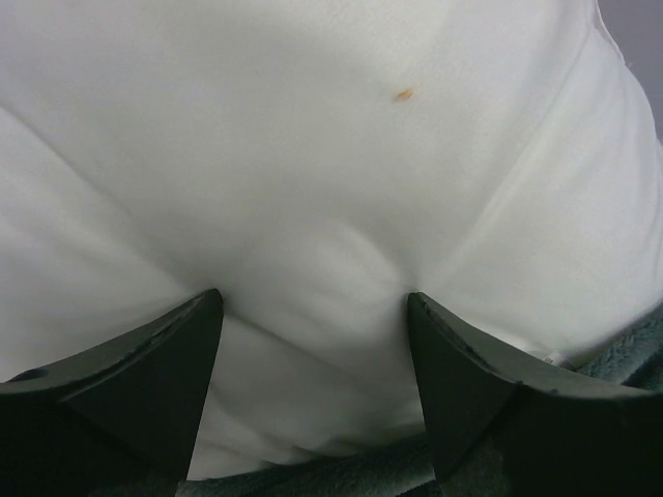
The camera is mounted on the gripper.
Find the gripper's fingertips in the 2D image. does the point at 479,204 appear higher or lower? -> higher
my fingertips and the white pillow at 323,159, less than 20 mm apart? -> no
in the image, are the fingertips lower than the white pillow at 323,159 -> yes
